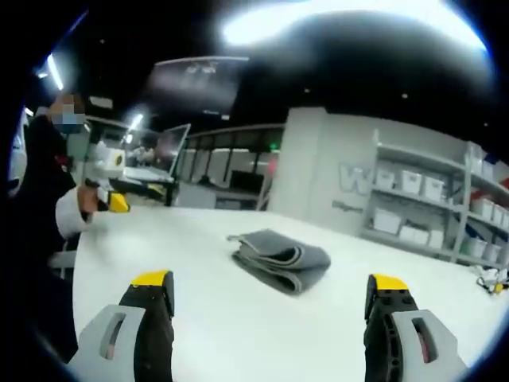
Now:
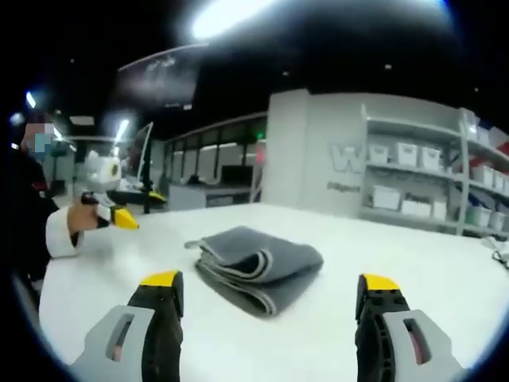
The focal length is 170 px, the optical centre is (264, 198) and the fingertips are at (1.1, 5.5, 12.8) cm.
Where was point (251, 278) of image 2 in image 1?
[286, 264]
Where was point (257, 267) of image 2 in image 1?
[292, 257]
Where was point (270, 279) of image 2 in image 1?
[300, 267]
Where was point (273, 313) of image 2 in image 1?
[298, 292]
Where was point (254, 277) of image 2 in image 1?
[288, 264]
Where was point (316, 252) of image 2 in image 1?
[327, 255]
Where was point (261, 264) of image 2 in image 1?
[296, 255]
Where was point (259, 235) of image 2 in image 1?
[285, 237]
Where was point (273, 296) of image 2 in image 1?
[300, 279]
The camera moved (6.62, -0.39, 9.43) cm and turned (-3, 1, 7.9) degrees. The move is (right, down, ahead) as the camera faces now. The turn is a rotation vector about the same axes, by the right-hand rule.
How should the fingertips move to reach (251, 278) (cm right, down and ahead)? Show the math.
Match in image 1: (286, 264)
Lens distortion: too large to triangulate
Depth by eye ≈ 19.9 cm
Right of the camera ≈ -1.7 cm
Down from the camera ≈ 10.2 cm
From the fingertips = (right, down, depth) - fingertips = (-1.7, 10.2, 19.9) - (1.1, 5.5, 12.8) = (-2.8, 4.7, 7.1) cm
Between the fingers? no
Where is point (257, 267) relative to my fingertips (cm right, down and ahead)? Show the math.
Match in image 1: (292, 257)
Lens distortion: too large to triangulate
Depth by eye ≈ 20.4 cm
Right of the camera ≈ -1.0 cm
Down from the camera ≈ 8.8 cm
From the fingertips = (right, down, depth) - fingertips = (-1.0, 8.8, 20.4) - (1.1, 5.5, 12.8) = (-2.1, 3.3, 7.6) cm
Between the fingers? no
